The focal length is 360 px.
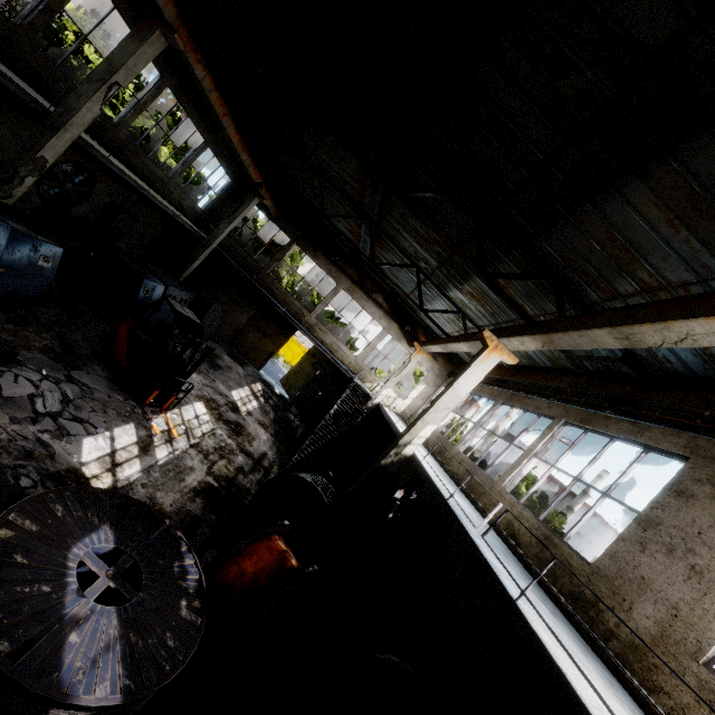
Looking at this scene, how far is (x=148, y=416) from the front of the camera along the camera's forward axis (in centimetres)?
924

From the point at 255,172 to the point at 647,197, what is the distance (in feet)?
54.4

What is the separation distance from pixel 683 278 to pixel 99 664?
890cm

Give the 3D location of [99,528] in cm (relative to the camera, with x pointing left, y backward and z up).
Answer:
(259, -360, -173)

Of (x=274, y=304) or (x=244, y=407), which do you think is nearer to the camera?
(x=244, y=407)

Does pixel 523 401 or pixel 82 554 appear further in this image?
pixel 523 401

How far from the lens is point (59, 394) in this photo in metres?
7.23

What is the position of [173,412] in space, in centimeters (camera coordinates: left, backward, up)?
(539, -1049, -162)

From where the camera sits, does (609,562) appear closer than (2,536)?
No

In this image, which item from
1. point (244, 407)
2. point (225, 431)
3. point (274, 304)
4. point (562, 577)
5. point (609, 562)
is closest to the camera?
point (609, 562)

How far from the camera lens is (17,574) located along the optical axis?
2752mm

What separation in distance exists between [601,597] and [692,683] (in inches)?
59.7

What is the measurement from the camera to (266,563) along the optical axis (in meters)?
5.18

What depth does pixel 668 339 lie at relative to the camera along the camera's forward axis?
469cm

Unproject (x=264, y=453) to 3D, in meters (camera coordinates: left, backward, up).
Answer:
(3.44, -13.18, -3.52)

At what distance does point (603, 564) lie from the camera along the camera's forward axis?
614cm

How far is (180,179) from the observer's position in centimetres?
2920

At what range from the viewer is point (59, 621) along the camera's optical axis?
8.95 ft

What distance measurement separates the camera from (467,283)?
12938 mm

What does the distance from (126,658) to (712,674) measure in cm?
629

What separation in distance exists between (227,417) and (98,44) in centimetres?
1953

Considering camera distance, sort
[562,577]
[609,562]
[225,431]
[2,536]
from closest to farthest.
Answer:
1. [2,536]
2. [609,562]
3. [562,577]
4. [225,431]

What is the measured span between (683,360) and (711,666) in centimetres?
551
